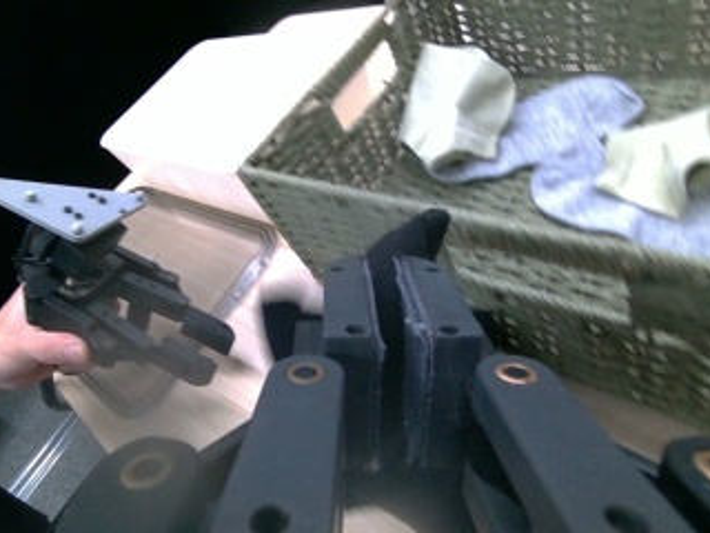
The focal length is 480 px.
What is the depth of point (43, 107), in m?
1.221
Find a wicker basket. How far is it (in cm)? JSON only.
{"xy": [671, 327], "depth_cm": 17.5}
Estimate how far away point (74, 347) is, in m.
0.294
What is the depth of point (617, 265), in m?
0.167
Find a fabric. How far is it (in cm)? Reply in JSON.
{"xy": [462, 92], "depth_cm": 35.4}
